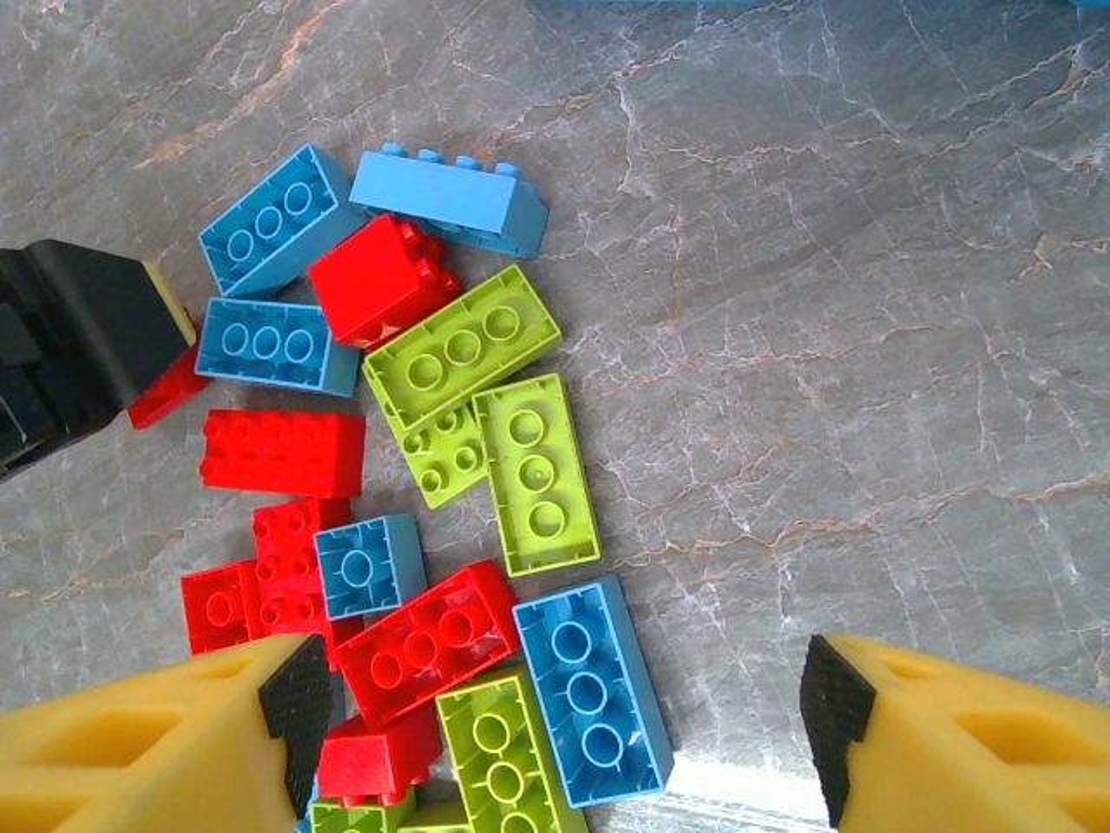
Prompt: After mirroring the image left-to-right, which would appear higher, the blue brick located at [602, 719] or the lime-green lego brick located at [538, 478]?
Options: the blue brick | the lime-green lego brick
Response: the lime-green lego brick

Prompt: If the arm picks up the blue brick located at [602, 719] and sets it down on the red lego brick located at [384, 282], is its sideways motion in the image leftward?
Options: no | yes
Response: yes

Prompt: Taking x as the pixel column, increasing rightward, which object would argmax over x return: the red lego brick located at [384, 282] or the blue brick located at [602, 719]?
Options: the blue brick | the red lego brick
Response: the blue brick

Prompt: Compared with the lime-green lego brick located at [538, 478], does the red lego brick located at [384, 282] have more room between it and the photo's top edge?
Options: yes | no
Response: no

